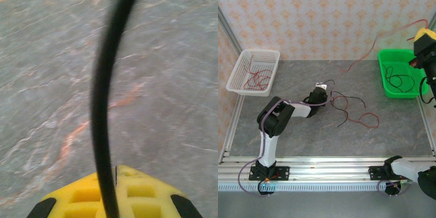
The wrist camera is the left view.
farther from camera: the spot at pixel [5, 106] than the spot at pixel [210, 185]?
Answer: Yes
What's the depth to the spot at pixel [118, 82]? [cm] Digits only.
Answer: 16.0
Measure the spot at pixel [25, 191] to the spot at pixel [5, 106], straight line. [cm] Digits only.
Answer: 8.6
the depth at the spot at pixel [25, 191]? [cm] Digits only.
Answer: 12.7
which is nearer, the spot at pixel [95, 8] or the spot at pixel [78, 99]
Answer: spot at pixel [78, 99]
